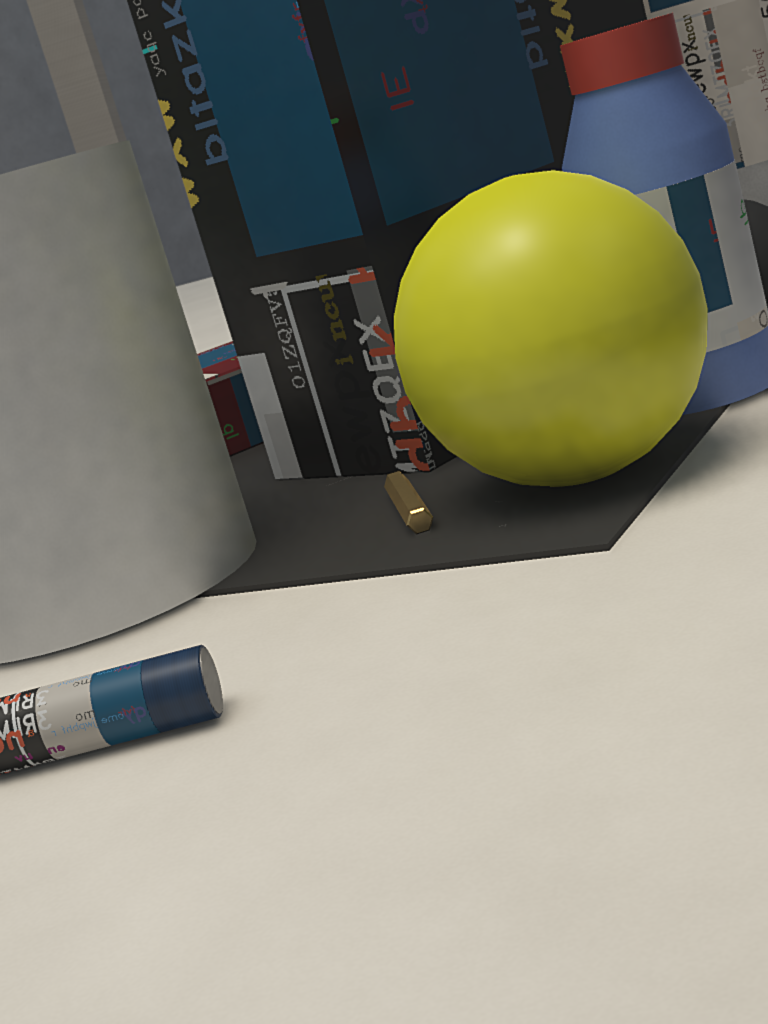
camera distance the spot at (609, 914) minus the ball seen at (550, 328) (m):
-0.140
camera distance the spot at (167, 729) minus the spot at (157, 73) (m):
-0.143
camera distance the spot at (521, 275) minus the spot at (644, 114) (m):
-0.057
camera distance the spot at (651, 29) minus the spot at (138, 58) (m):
-3.862
